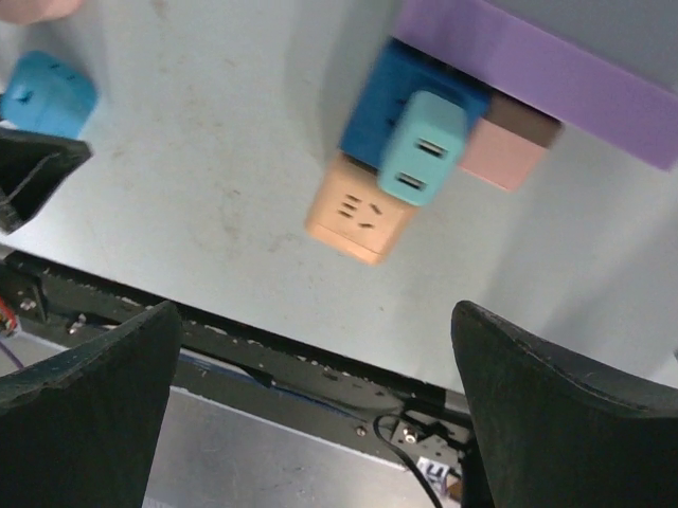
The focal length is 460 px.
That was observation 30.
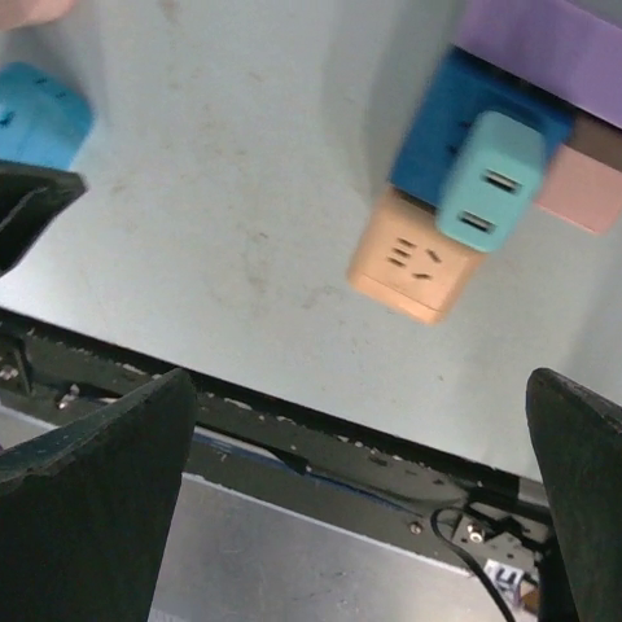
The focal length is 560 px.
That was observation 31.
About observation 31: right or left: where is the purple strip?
right
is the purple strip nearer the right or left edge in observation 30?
right
